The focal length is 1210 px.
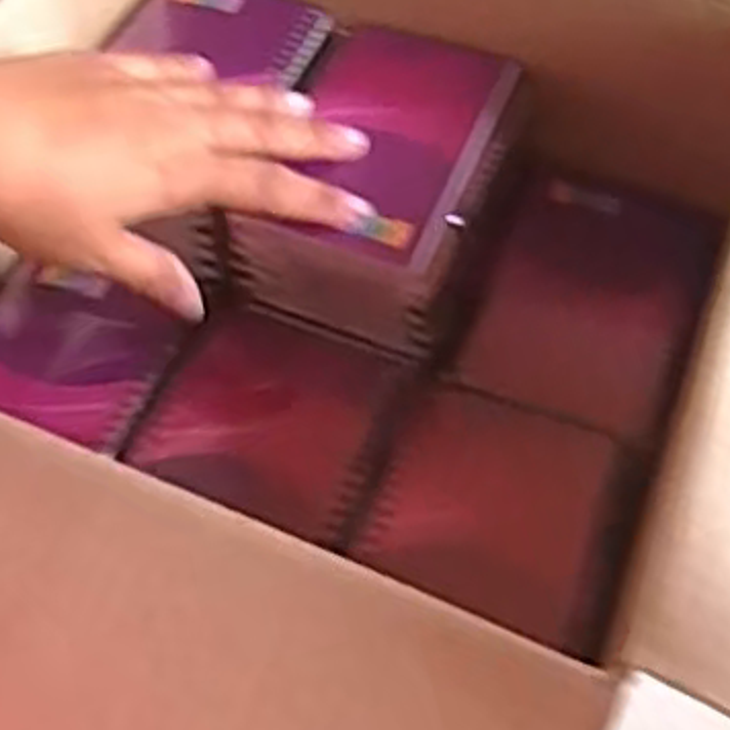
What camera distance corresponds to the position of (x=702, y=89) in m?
0.505

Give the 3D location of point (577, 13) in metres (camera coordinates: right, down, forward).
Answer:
(0.093, -0.153, 0.508)

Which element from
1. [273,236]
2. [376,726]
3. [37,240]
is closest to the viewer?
[376,726]

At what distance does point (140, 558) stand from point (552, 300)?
0.250 meters

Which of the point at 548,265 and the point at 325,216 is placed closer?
the point at 325,216

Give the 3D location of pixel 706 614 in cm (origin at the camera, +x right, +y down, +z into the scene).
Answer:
(9.0, 6.4, 33.4)

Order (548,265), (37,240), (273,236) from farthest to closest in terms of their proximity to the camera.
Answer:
(548,265) → (273,236) → (37,240)

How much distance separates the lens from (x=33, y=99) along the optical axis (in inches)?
16.77

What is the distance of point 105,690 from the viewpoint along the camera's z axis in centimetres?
33.6

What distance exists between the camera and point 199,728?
330mm

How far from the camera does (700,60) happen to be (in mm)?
494

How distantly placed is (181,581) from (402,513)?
148 millimetres

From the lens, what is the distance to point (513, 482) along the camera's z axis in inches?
19.02

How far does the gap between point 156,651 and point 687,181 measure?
0.327 meters

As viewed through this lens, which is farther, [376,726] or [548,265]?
[548,265]

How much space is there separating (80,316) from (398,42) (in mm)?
192

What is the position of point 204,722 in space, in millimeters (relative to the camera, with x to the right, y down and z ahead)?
(-41, 90, 331)

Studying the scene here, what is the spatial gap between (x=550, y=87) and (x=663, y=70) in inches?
2.26

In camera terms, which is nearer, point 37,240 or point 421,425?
point 37,240

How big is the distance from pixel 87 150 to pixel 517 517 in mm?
212

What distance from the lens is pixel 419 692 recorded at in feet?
1.072

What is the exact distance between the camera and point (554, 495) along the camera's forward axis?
477mm

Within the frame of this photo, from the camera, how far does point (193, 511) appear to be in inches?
13.73
